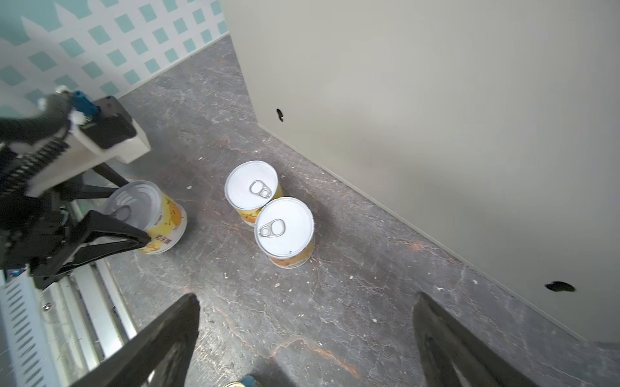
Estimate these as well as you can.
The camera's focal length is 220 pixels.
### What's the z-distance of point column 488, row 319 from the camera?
~0.262 m

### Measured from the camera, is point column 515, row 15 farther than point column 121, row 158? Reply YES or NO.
NO

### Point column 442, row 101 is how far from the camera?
~0.171 m

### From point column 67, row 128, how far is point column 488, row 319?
~0.466 m

